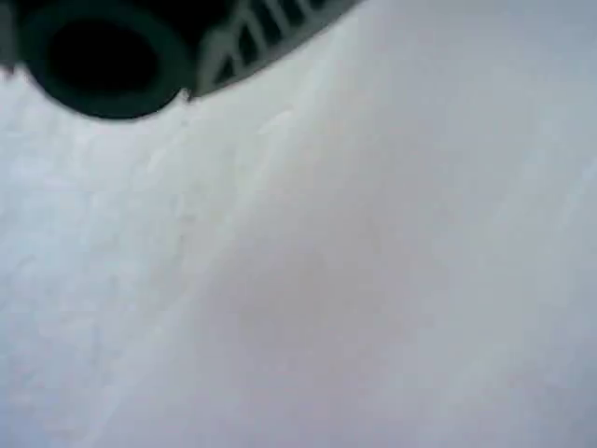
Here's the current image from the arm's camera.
how far apart the spot at (173, 402) and the spot at (294, 397)
I need it in cm. Tell me briefly.
Answer:
About 7 centimetres.
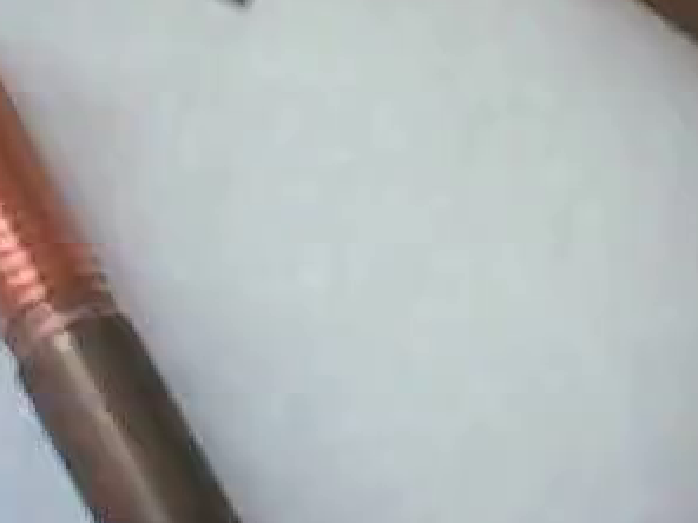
how far apart the spot at (635, 220) and the spot at (461, 224)
I need it in cm. Tell me briefly.
Answer:
About 3 centimetres.
